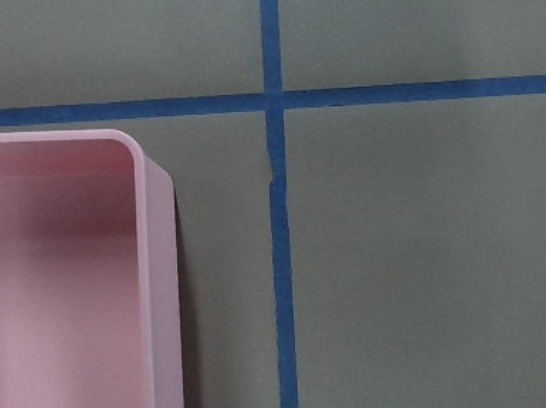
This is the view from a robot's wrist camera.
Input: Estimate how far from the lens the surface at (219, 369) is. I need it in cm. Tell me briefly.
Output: In camera coordinates, the surface at (219, 369) has a depth of 37.1 cm.
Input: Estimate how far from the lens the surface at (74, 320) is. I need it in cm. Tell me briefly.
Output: In camera coordinates, the surface at (74, 320) has a depth of 37.3 cm.
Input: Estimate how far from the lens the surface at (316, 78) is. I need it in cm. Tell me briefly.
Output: In camera coordinates, the surface at (316, 78) has a depth of 36.8 cm.
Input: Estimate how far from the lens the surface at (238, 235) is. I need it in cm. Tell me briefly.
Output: In camera coordinates, the surface at (238, 235) has a depth of 37.0 cm.
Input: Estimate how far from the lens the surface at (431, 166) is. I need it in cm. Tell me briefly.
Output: In camera coordinates, the surface at (431, 166) has a depth of 36.5 cm.
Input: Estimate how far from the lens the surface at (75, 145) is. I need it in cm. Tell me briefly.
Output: In camera coordinates, the surface at (75, 145) has a depth of 28.6 cm.
